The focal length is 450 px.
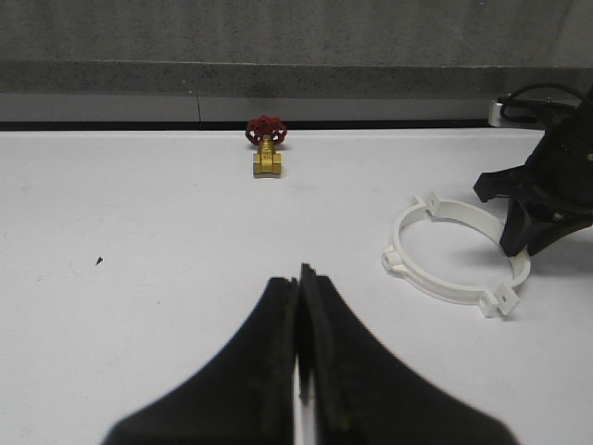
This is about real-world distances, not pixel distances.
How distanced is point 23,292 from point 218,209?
0.194m

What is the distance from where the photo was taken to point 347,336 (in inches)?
3.49

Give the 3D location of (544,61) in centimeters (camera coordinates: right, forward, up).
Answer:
(32.3, 59.9, 18.3)

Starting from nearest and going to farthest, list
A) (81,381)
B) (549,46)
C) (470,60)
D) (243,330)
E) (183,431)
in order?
(183,431), (243,330), (81,381), (470,60), (549,46)

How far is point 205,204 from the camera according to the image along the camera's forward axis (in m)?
0.503

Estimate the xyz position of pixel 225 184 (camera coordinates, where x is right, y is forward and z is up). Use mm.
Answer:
(-84, 531, 20)

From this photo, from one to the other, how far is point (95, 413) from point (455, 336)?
28.9cm

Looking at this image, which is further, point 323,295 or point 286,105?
point 286,105

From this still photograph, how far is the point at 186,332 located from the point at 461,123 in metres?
0.479

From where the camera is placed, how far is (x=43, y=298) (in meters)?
0.400

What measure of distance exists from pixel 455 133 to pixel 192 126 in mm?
365

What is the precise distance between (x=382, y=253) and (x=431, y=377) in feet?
0.436

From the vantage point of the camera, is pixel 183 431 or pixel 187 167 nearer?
pixel 183 431

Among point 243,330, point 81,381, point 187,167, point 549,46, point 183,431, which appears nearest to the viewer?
point 183,431

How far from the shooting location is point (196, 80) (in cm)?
56.2

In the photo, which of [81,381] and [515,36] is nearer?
[81,381]

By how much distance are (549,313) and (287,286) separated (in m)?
0.386

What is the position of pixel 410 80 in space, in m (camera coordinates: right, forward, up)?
(0.144, 0.582, 0.155)

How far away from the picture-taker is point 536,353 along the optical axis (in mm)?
384

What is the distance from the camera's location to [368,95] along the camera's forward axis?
0.598 meters

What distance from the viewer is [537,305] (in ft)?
1.381

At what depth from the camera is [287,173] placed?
552 millimetres

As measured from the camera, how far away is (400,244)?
47.2 centimetres
